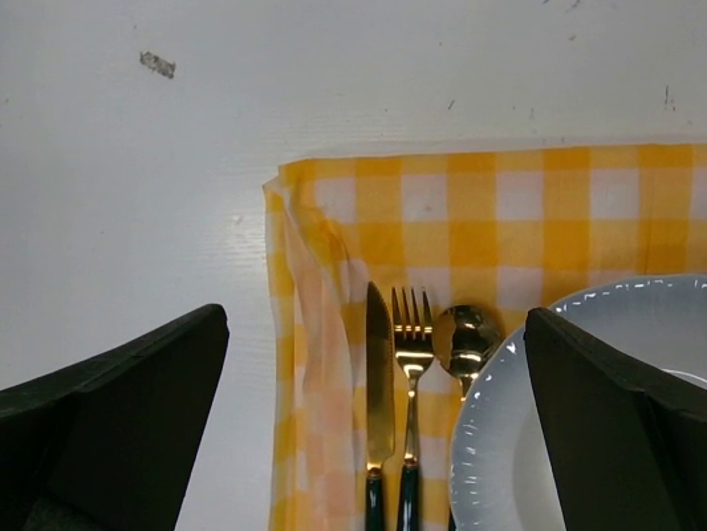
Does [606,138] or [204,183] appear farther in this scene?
[204,183]

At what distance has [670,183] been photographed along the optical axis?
0.24 meters

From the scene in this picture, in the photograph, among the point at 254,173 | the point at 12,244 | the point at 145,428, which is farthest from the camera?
the point at 12,244

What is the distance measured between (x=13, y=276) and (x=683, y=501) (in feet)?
1.49

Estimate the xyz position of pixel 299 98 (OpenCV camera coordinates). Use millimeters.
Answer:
(-34, -105, 327)

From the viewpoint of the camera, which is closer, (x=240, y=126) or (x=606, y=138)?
(x=606, y=138)

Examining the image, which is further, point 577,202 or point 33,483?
point 577,202

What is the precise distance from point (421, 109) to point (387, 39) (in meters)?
0.05

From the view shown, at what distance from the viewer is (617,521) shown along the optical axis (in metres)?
0.08

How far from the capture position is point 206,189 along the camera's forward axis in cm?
35.1

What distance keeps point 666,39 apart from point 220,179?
0.28 m

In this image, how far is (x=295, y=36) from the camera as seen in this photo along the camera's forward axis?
326mm

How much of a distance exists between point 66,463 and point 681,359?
0.850ft

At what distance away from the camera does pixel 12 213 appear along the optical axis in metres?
0.41

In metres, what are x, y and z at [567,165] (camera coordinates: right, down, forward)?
(0.110, -0.052, 0.258)

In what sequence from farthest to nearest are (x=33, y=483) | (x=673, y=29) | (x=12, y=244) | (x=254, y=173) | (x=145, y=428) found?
1. (x=12, y=244)
2. (x=254, y=173)
3. (x=673, y=29)
4. (x=145, y=428)
5. (x=33, y=483)

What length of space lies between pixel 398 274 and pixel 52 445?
0.23 metres

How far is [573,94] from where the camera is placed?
27.5cm

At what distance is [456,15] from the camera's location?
29.4cm

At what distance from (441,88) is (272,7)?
12.4 centimetres

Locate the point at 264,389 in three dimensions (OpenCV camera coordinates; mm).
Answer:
(-57, 80, 343)

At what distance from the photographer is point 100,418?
0.307ft

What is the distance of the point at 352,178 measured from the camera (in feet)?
0.94
